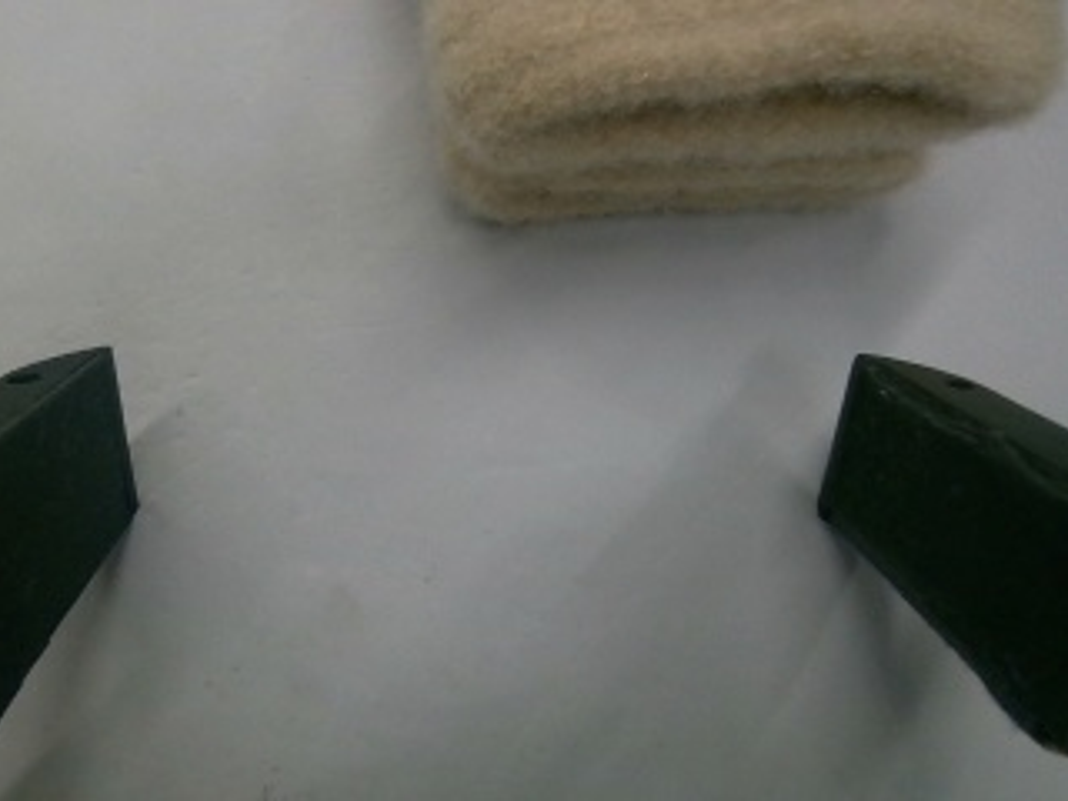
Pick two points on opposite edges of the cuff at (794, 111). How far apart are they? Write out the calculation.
Physical size ~ 7.2 cm
Edges: (438, 111), (1032, 111)
Apparent size = 1032 - 438 = 594 px
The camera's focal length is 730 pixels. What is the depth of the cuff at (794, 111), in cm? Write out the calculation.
Depth = focal length * physical size / apparent size = 730 * 7.2 / 594 = 8.8 cm
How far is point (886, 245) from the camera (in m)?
0.117
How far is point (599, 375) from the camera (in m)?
0.105
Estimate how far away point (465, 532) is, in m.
0.095
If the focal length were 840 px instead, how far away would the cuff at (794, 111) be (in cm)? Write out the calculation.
Depth = focal length * physical size / apparent size = 840 * 7.2 / 594 = 10.2 cm
